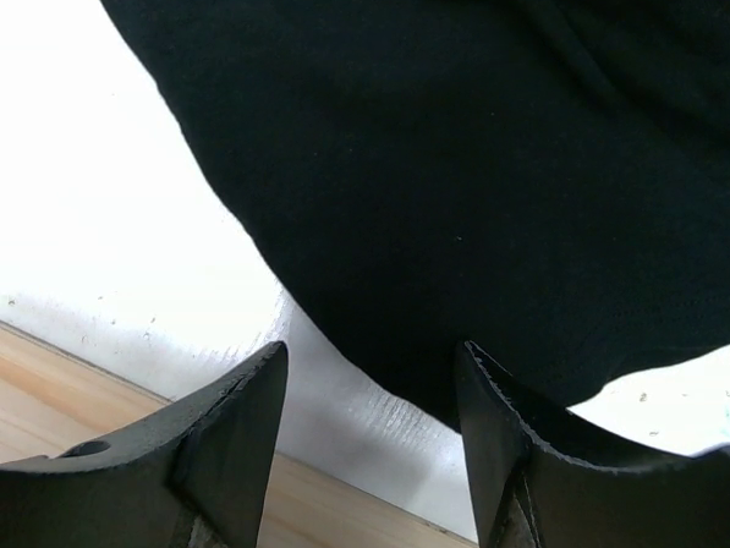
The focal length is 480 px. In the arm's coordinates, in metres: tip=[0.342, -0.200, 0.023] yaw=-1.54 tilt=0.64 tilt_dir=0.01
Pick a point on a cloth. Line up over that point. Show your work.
Cloth: at (526, 164)
Going straight down, the gripper lands at: (373, 337)
Offset right in the picture ≈ 0.046 m
Offset up in the picture ≈ 0.057 m
Picture right, in the arm's axes = (cos(yaw), sin(yaw)) = (cos(-1.54), sin(-1.54)) = (0.031, -1.000)
Picture up, in the arm's axes = (-sin(yaw), cos(yaw)) = (1.000, 0.031)
Move = offset right · picture right + offset up · picture up = 0.046 · (0.031, -1.000) + 0.057 · (1.000, 0.031) = (0.058, -0.044) m
Goal = tip + move = (0.342, -0.200) + (0.058, -0.044) = (0.400, -0.244) m
Length of the move = √(0.058² + (-0.044)²) = 0.073 m
Lined up to begin with (within 0.02 m)? 0.073 ≥ 0.02, so no
